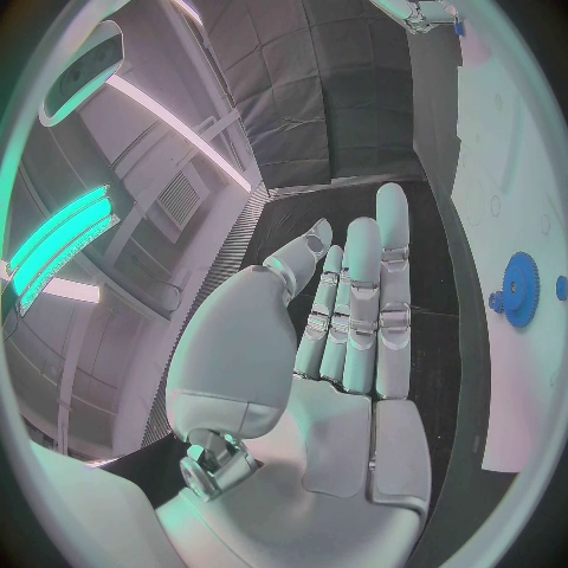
> At what distance from the camera does pixel [160, 221] appear?
~1.36 m
> Give me the range from the camera to pixel [400, 156].
~0.81 m
> If I'm looking through this camera, how far away is pixel [312, 131]?
~0.94 m
> closer to camera: pixel [236, 152] or pixel [302, 191]?
pixel [302, 191]
